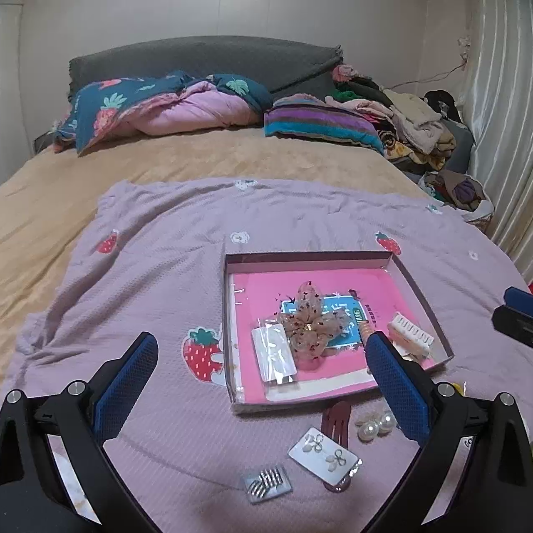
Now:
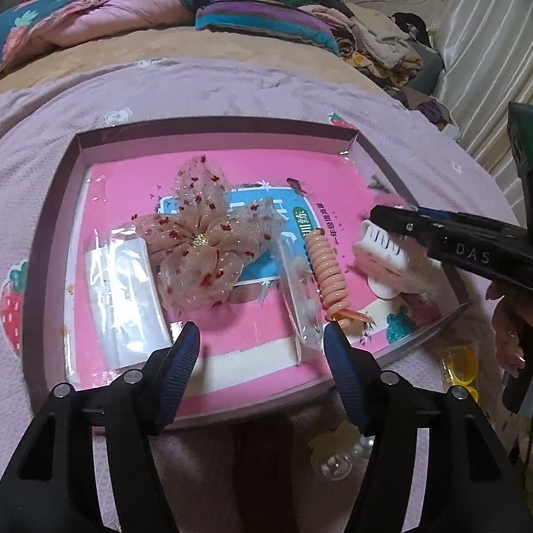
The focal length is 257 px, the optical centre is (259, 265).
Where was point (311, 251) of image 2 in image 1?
[361, 332]
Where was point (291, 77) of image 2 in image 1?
[348, 198]
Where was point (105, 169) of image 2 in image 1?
[242, 278]
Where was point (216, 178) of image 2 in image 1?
[317, 295]
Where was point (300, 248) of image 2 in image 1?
[356, 330]
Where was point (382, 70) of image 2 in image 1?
[421, 156]
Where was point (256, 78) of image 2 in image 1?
[325, 203]
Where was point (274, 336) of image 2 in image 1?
[342, 372]
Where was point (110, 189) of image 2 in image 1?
[250, 292]
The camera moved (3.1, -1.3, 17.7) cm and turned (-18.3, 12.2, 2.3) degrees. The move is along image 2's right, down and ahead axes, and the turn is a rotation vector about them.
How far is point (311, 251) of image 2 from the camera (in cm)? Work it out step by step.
Same point in image 1: (361, 332)
Lens distortion: too large to triangulate
Estimated depth ≈ 18.0 cm
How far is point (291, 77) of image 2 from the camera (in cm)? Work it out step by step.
Same point in image 1: (348, 198)
Lens distortion: too large to triangulate
Estimated depth ≈ 39.7 cm
